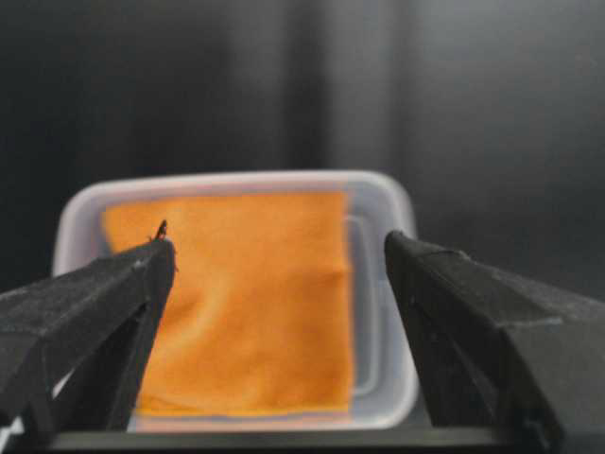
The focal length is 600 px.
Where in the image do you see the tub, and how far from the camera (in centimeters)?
[383, 379], 39.5 centimeters

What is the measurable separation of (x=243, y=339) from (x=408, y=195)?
151 mm

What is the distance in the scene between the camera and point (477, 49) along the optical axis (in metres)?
0.440

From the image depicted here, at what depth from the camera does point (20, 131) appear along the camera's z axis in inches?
16.46

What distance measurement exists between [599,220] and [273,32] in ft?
0.872

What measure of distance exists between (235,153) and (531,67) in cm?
22.5

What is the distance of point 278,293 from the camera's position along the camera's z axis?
1.288 ft

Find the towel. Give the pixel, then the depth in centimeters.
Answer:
(250, 303), 39.1 centimeters

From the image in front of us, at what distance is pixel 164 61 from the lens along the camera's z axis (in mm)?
430

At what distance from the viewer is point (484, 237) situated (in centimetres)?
41.4

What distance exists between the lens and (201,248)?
399 millimetres

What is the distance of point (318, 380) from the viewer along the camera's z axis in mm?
385

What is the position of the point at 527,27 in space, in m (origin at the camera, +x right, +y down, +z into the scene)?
(0.176, -0.145, 0.445)

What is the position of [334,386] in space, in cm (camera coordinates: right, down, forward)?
(2.7, 10.4, 38.5)

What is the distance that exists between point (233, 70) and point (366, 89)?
96 millimetres

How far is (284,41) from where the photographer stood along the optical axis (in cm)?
43.4
